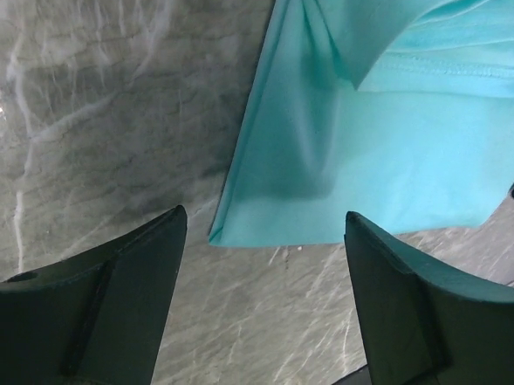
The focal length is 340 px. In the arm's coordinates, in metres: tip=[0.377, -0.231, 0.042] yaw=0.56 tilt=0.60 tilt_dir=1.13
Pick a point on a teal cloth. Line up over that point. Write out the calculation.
Teal cloth: pixel (404, 99)
Where the gripper would land: (241, 190)
Gap right in the picture ≈ 0.090 m
Gap up in the picture ≈ 0.034 m
Picture right, in the arm's axes = (cos(yaw), sin(yaw)) = (cos(0.56), sin(0.56)) = (0.847, 0.531)
Picture up, in the arm's axes = (-sin(yaw), cos(yaw)) = (-0.531, 0.847)
Move = gap right × picture right + gap up × picture up = 0.090 × (0.847, 0.531) + 0.034 × (-0.531, 0.847) = (0.058, 0.077) m
Goal = tip + move = (0.377, -0.231) + (0.058, 0.077) = (0.435, -0.154) m
Length of the move = √(0.058² + 0.077²) = 0.096 m
Lined up to begin with (within 0.02 m)? 0.096 ≥ 0.02, so no
